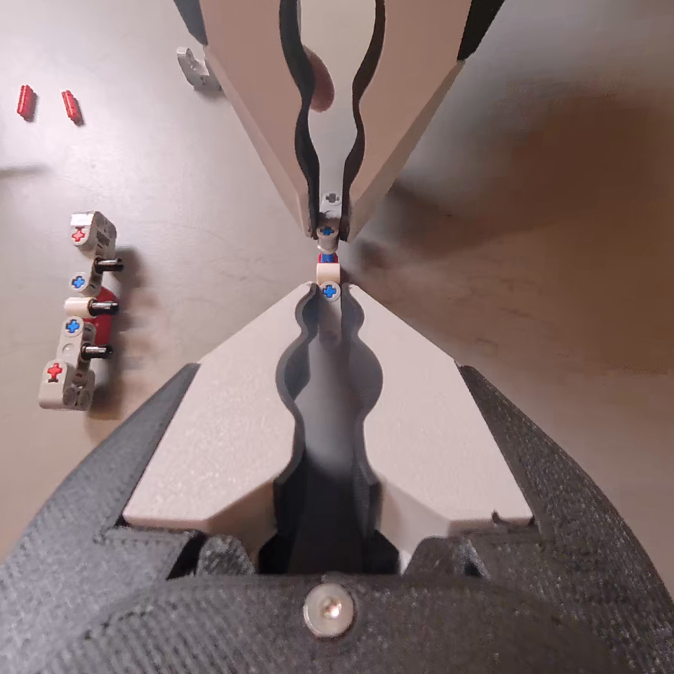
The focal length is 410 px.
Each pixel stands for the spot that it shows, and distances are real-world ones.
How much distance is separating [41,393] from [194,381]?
0.243ft

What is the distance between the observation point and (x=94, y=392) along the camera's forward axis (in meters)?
0.150

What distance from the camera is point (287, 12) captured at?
9.6 cm

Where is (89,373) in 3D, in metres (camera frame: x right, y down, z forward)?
(-0.087, 0.013, 0.145)

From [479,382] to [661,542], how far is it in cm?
9.6

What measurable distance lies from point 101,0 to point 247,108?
0.566ft

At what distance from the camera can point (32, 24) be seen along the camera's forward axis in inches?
7.84

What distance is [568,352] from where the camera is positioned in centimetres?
14.8

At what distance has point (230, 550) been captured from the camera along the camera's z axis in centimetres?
5.9

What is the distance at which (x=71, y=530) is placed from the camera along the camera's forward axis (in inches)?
2.45

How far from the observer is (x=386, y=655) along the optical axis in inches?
1.86

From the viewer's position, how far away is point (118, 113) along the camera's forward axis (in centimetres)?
18.3

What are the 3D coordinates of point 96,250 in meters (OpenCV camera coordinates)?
(-0.089, -0.032, 0.150)

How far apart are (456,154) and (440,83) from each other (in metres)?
0.075

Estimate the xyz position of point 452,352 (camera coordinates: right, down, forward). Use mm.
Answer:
(41, 5, 149)

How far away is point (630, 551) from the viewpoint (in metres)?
0.062
